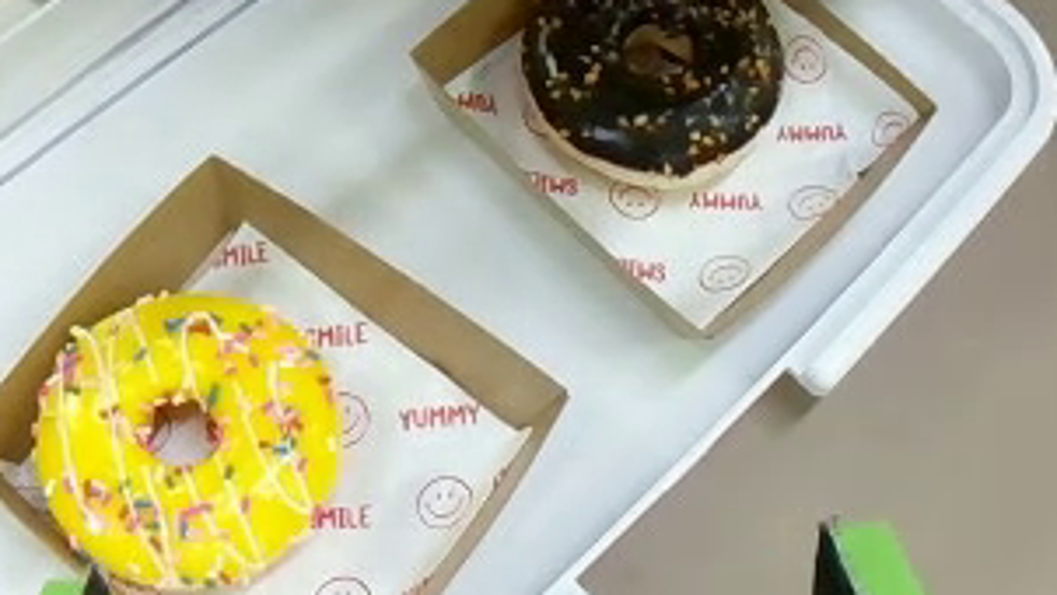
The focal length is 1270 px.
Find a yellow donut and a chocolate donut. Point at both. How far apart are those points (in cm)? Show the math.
Yellow donut: pixel (218, 519), depth ≈ 35.4 cm
Chocolate donut: pixel (649, 50), depth ≈ 43.6 cm
Difference across the image ≈ 19.9 cm
Depth difference = 43.6 − 35.4 = 8.2 cm
Distance = √(difference across the image² + depth difference²) = √(19.9² + 8.2²) = 21.5 cm
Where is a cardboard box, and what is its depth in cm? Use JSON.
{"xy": [218, 197], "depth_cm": 41.3}
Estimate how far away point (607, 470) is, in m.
0.391
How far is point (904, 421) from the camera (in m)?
0.409
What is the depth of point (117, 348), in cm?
37.6
